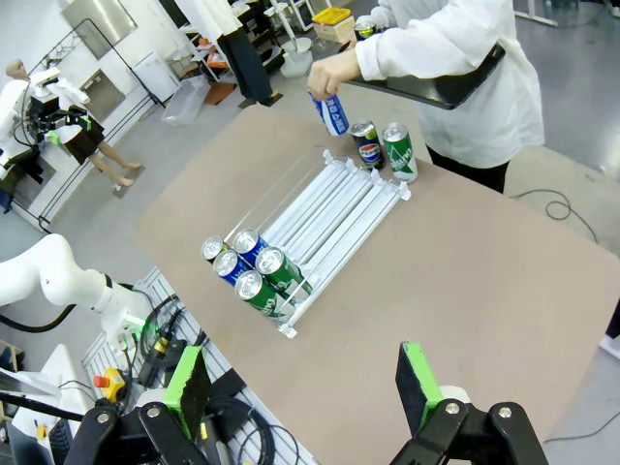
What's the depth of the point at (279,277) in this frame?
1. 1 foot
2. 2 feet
2
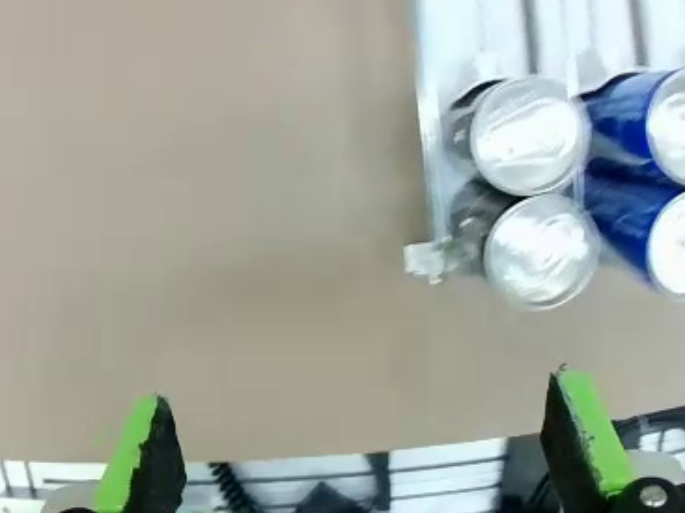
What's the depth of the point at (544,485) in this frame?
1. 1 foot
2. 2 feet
2
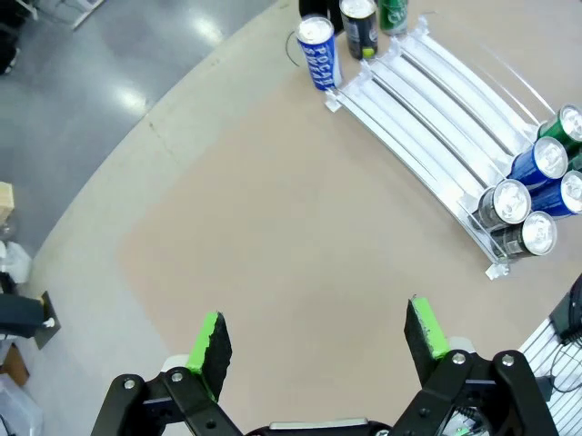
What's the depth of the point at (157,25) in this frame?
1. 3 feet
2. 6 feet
2
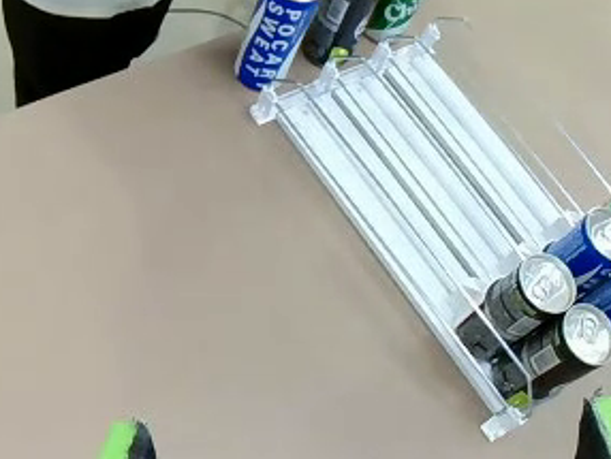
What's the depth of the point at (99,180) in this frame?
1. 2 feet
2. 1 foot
1
